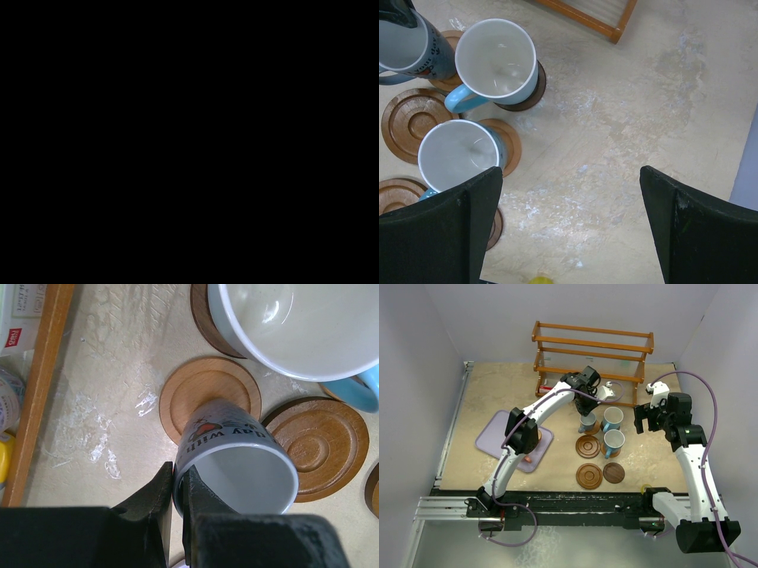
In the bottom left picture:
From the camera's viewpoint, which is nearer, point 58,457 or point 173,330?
point 173,330

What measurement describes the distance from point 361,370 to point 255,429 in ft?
0.17

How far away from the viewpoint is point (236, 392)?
19.7 centimetres

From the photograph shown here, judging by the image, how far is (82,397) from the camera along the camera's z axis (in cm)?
20.2

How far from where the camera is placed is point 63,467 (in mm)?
228

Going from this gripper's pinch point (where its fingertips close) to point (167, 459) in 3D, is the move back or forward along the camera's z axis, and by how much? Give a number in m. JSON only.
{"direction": "forward", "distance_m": 0.079}

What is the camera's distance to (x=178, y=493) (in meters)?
0.12

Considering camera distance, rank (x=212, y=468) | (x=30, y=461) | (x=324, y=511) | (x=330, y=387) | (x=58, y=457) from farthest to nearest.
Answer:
(x=324, y=511) > (x=58, y=457) > (x=30, y=461) > (x=212, y=468) > (x=330, y=387)

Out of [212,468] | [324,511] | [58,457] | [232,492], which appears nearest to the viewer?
[232,492]

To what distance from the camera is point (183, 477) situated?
0.11 m

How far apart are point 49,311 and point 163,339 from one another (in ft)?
0.26

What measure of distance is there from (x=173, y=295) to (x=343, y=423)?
0.18 m

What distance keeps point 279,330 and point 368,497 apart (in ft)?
0.66

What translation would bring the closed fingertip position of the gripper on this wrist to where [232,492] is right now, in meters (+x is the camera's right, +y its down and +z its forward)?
(0.035, 0.019, 0.009)

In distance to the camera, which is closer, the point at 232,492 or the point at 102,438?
the point at 232,492

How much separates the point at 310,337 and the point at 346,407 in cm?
9.9

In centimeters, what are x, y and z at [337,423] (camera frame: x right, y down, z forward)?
(13.1, -0.4, 20.5)

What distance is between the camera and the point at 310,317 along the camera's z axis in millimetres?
149

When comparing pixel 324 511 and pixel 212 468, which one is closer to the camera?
pixel 212 468

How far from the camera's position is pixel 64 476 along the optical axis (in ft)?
0.76

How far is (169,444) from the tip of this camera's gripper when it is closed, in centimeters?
7.4

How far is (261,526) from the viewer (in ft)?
0.11

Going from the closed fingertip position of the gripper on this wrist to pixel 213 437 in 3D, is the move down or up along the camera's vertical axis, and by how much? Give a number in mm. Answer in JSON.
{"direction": "up", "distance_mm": 20}

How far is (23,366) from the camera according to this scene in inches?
7.42

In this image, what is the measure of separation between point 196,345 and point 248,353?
102mm

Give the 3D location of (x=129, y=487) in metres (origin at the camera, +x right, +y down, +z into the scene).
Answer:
(-0.066, 0.061, 0.238)

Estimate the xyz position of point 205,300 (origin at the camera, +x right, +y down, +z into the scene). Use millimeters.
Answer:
(10, -95, 171)
